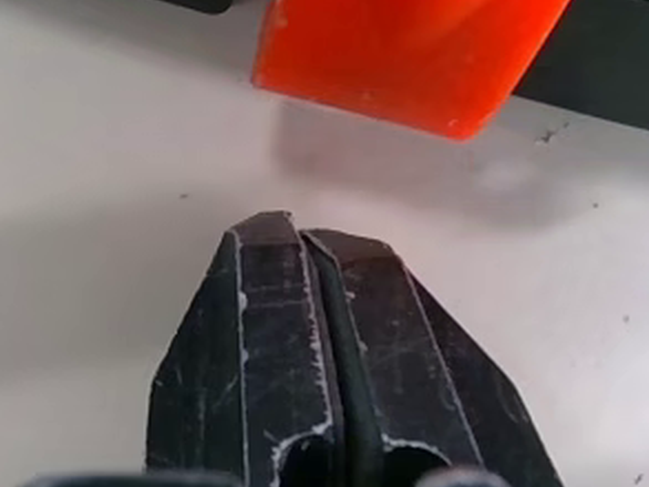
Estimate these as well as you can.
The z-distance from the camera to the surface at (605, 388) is 115 mm.
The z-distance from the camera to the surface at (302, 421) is 65 mm.
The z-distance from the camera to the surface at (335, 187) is 119 mm.
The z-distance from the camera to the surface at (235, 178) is 117 mm.
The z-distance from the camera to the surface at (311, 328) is 74 mm.
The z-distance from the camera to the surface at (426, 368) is 72 mm.
